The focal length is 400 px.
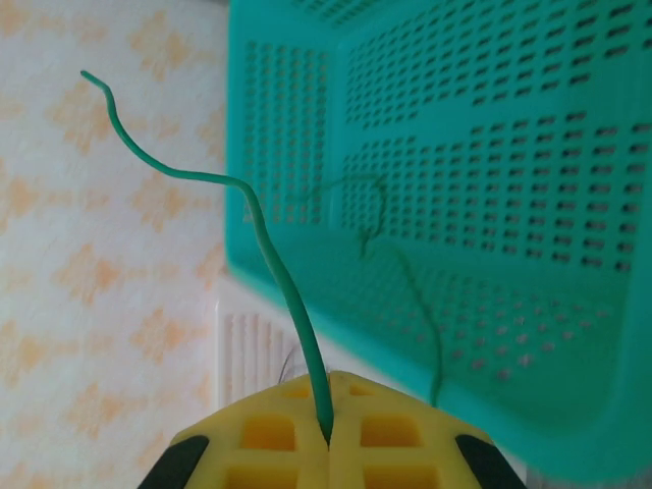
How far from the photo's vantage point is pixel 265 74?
1.222ft

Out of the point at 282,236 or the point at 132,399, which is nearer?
the point at 282,236

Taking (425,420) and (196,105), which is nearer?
(425,420)

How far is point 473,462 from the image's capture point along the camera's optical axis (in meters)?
0.057

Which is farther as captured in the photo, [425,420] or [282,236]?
[282,236]

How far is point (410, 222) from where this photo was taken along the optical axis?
12.19 inches

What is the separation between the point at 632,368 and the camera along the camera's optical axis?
0.098m

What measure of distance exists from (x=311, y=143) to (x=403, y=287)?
0.206 meters

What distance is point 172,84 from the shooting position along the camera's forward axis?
378 millimetres

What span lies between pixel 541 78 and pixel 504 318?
0.435ft

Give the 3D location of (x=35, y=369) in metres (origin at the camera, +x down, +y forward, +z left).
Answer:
(0.119, 0.366, 0.274)

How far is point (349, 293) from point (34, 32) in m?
0.332

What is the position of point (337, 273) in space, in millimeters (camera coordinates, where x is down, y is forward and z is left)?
(23, 281, -5)

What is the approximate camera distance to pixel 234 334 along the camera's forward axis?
438 millimetres

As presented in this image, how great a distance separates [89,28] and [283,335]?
348mm

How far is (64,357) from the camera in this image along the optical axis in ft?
1.235

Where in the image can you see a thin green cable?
[267, 245]

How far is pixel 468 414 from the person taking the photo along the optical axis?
0.134 metres
